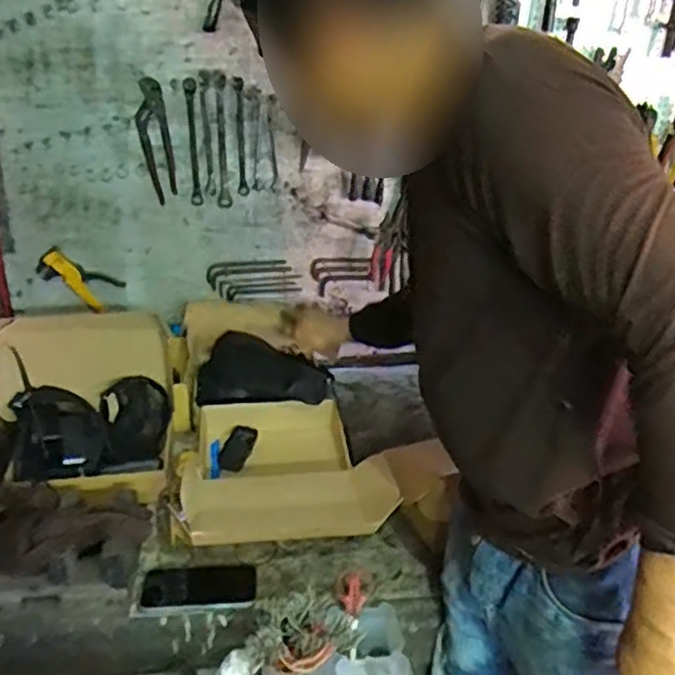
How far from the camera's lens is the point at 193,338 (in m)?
1.524

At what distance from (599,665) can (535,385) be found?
1.034 ft

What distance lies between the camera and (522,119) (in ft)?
1.850

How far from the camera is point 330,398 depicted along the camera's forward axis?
1.373 m

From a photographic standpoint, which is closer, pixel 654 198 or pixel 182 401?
pixel 654 198

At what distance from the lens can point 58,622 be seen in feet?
3.369

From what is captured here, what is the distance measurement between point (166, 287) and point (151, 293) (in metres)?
0.034

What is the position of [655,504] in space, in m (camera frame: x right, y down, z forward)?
(0.264, 0.139, 0.575)

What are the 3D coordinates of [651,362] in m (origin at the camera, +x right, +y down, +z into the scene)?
(0.248, 0.020, 0.548)

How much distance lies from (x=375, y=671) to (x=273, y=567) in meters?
0.235

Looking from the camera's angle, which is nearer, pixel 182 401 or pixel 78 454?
pixel 78 454

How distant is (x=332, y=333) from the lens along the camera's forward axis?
1285mm

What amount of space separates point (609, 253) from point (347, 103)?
0.338 meters

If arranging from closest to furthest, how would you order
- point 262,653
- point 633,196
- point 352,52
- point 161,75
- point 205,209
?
point 633,196
point 352,52
point 262,653
point 161,75
point 205,209

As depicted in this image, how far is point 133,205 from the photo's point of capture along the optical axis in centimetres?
137.5

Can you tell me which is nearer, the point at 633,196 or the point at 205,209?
the point at 633,196

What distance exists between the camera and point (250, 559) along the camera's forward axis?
112.1 cm

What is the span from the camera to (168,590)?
1.154m

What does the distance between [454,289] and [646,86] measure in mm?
995

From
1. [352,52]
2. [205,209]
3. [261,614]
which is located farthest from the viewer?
[205,209]

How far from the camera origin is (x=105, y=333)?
4.168 ft

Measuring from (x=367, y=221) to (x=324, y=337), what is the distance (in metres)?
0.336

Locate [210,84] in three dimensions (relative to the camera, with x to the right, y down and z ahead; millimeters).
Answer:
(-236, -471, 1286)
